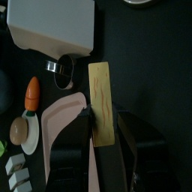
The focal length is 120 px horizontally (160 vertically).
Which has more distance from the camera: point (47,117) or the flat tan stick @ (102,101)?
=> point (47,117)
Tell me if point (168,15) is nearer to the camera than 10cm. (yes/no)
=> no
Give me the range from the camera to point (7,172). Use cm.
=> 32.9cm
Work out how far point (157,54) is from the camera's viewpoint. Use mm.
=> 183mm
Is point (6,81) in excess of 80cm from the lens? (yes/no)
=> no
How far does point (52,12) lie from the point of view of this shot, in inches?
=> 7.4in
